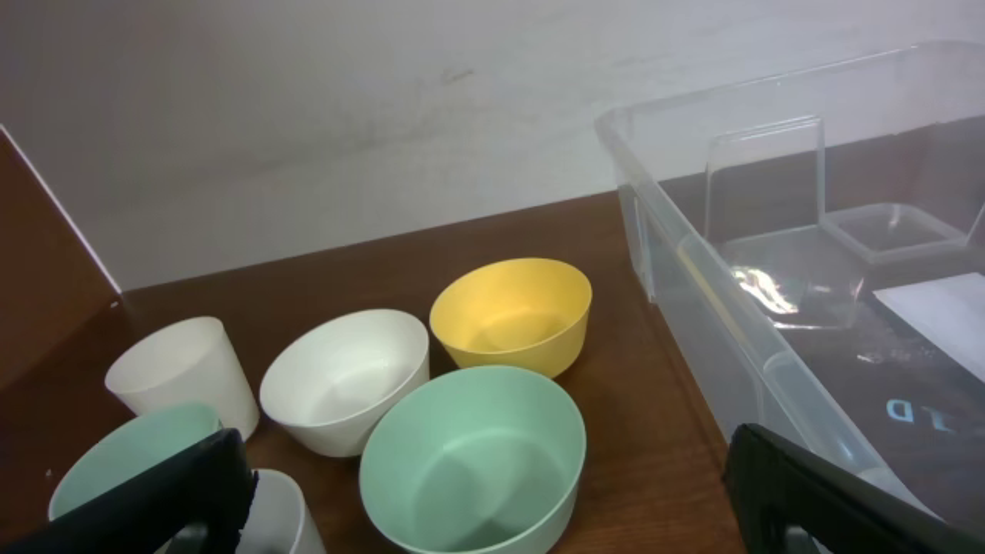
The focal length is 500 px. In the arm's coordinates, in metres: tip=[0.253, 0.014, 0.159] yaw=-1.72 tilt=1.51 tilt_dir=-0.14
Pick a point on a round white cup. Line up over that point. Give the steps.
Round white cup: pixel (350, 368)
Where the gripper would land: below the picture
Gap right in the picture ≈ -0.146 m
Gap up in the picture ≈ 0.240 m
Picture right, in the arm's axes = (cos(yaw), sin(yaw)) = (cos(-1.72), sin(-1.72)) = (-0.149, -0.989)
Picture up, in the arm's axes = (-sin(yaw), cos(yaw)) = (0.989, -0.149)
Move = gap right × picture right + gap up × picture up = -0.146 × (-0.149, -0.989) + 0.240 × (0.989, -0.149) = (0.259, 0.109) m
Goal = tip + move = (0.253, 0.014) + (0.259, 0.109) = (0.512, 0.123) m
Length of the move = √(0.259² + 0.109²) = 0.281 m
Already lined up (within 0.02 m)? 0.281 ≥ 0.02, so no
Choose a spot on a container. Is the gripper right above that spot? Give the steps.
Container: pixel (802, 174)
Where the gripper would land: below the picture
Gap right in the picture ≈ 0.252 m
Gap up in the picture ≈ 0.354 m
Picture right, in the arm's axes = (cos(yaw), sin(yaw)) = (cos(-1.72), sin(-1.72)) = (-0.149, -0.989)
Picture up, in the arm's axes = (-sin(yaw), cos(yaw)) = (0.989, -0.149)
Move = gap right × picture right + gap up × picture up = 0.252 × (-0.149, -0.989) + 0.354 × (0.989, -0.149) = (0.313, -0.302) m
Goal = tip + move = (0.253, 0.014) + (0.313, -0.302) = (0.566, -0.288) m
Length of the move = √(0.313² + (-0.302)²) = 0.435 m
Lined up (within 0.02 m)? 0.435 ≥ 0.02, so no
